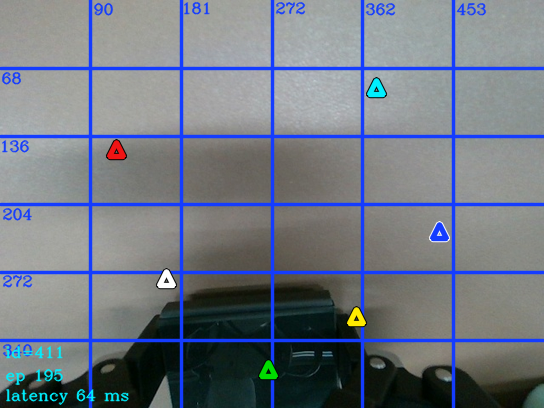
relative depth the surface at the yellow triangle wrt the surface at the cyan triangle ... 0.025 m
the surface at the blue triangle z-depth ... 0.141 m
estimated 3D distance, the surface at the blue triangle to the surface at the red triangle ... 0.141 m
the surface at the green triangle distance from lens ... 0.137 m
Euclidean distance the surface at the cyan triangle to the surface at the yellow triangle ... 0.101 m
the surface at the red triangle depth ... 0.136 m
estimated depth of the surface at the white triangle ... 0.149 m
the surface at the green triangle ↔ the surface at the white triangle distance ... 0.060 m
